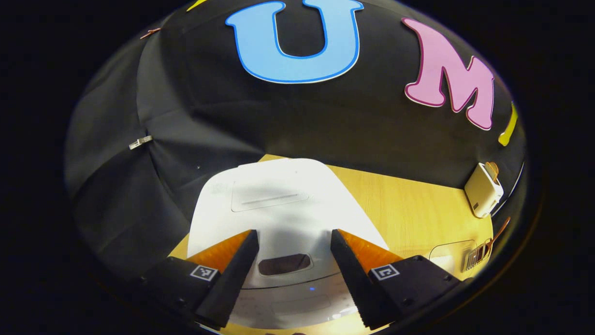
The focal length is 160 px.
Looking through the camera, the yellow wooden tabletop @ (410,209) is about 15.3 inches away.
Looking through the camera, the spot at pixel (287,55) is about 10.6 inches away.
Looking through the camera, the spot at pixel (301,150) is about 20.9 inches away.
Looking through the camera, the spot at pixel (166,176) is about 21.1 inches away.
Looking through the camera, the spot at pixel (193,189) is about 26.1 inches away.
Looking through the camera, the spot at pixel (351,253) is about 4.0 inches away.
